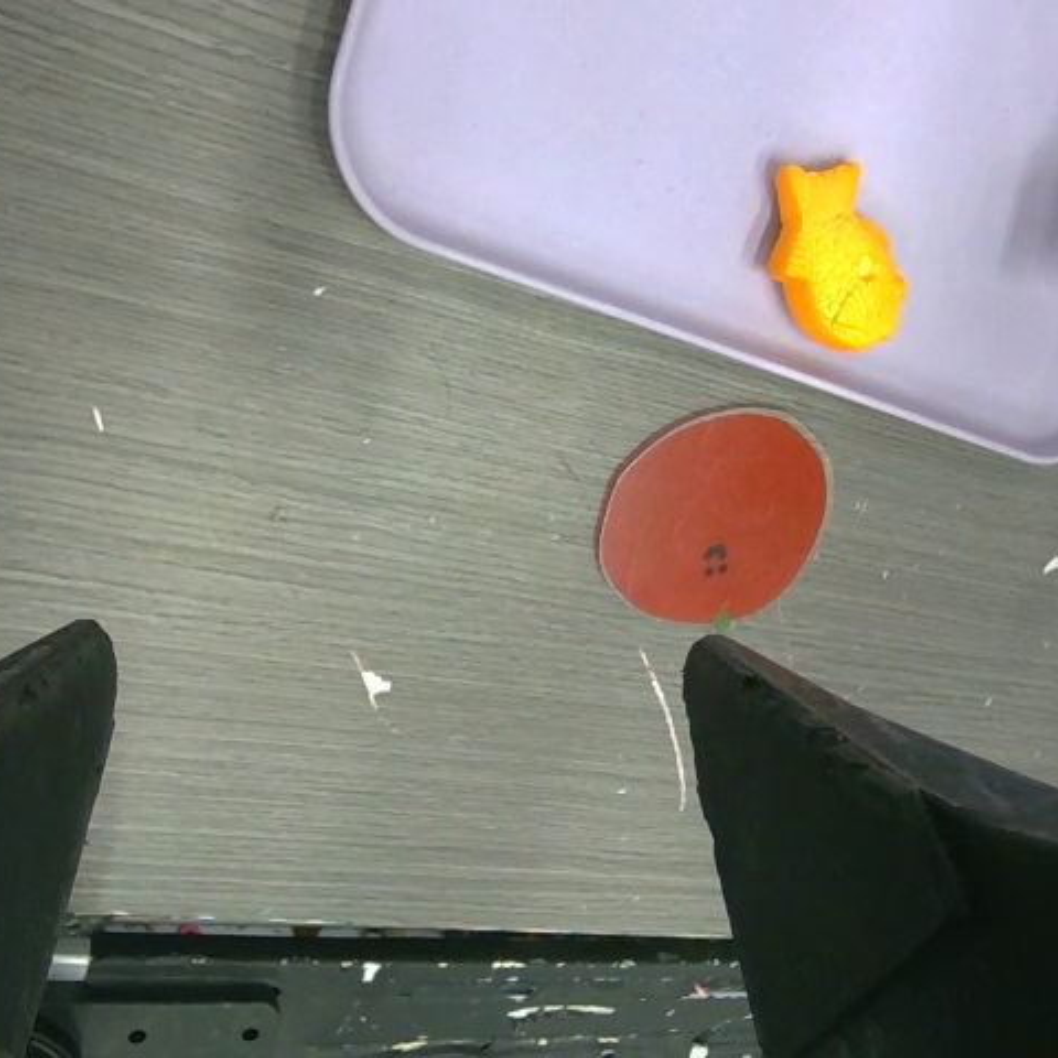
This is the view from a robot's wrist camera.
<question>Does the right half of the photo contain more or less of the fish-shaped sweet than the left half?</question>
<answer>More</answer>
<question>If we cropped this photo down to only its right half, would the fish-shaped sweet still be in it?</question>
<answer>Yes</answer>
